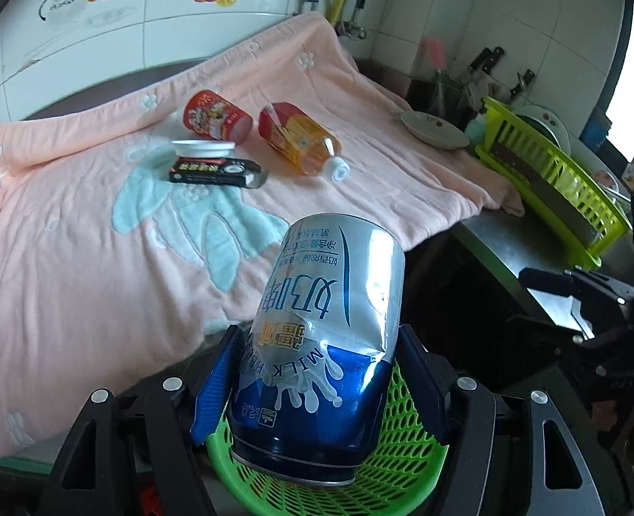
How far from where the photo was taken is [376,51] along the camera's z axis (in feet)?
2.133

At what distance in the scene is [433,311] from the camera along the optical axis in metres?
0.569

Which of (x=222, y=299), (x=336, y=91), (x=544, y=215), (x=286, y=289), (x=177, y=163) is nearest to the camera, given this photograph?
(x=286, y=289)

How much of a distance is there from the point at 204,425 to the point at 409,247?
0.293 metres

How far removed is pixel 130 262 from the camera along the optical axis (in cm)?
22.9

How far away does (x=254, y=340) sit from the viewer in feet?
0.318

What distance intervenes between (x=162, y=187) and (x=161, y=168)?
0.052m

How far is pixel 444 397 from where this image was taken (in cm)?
6.7

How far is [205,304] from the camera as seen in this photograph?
206mm

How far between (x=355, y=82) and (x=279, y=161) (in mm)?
336

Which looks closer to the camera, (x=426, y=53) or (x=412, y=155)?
(x=412, y=155)

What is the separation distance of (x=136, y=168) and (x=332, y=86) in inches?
18.04

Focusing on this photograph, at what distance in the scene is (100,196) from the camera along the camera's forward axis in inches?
10.95

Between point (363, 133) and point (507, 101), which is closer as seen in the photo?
point (363, 133)

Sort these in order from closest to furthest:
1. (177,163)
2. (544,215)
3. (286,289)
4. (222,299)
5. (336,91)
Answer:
(286,289), (222,299), (177,163), (544,215), (336,91)

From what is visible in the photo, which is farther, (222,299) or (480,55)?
(480,55)

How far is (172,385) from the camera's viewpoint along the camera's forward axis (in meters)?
0.070

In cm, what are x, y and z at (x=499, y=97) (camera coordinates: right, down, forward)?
(56.6, -50.0, 58.6)

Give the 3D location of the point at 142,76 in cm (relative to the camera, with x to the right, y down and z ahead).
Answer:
(-35.2, -36.4, 36.6)

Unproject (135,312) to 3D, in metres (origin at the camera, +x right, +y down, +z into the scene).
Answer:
(-0.158, 0.047, 0.194)

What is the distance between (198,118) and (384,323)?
41.5 centimetres

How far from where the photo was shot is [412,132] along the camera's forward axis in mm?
559

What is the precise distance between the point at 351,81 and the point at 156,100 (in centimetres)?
43.0
